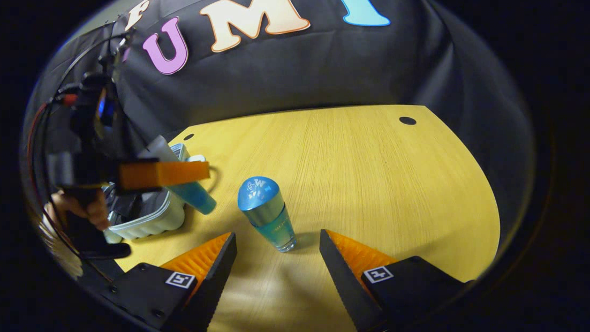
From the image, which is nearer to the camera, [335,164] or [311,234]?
[311,234]

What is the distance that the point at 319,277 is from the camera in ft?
0.603

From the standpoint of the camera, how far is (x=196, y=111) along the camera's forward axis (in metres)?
0.695

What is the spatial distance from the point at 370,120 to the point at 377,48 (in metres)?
0.298

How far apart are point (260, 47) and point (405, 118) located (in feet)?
1.818

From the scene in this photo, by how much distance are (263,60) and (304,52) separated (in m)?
0.151

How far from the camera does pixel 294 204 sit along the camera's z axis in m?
0.297

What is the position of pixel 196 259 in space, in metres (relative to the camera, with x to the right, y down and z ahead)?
(-0.066, 0.077, 0.089)

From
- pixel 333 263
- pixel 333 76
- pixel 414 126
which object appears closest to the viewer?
pixel 333 263

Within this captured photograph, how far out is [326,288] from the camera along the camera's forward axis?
0.546ft

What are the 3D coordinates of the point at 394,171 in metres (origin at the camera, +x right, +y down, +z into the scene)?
(0.203, 0.012, 0.307)

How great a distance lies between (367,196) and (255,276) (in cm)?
23.1

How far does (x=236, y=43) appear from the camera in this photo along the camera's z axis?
1.456 feet

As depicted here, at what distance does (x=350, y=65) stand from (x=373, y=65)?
0.084 m

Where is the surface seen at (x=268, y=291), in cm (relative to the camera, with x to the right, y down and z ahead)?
(-2.9, 19.5, 17.4)

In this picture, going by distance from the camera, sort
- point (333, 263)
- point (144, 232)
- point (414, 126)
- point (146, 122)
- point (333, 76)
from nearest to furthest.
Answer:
point (333, 263) → point (144, 232) → point (414, 126) → point (333, 76) → point (146, 122)

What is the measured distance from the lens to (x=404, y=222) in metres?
0.217

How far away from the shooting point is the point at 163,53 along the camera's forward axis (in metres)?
0.437

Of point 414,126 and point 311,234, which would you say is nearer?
point 311,234

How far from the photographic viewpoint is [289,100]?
0.610 m

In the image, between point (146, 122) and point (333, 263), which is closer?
point (333, 263)

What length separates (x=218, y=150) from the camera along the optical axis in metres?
0.516

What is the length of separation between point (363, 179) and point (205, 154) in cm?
47.8
